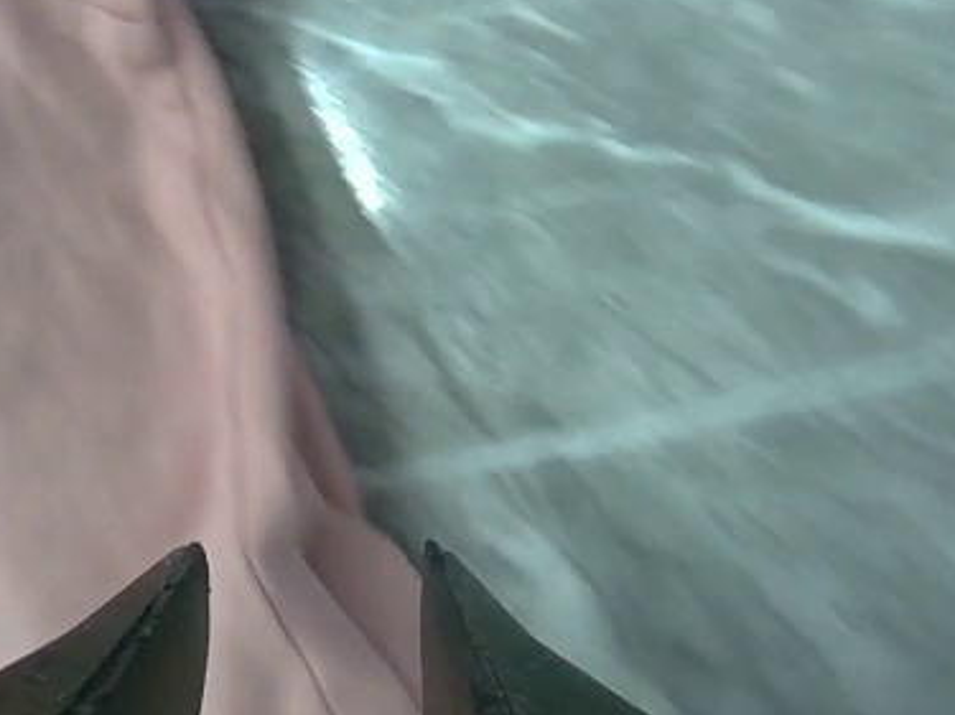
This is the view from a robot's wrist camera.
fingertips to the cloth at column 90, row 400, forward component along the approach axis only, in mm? 45 mm
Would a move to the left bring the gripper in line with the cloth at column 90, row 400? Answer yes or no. Yes
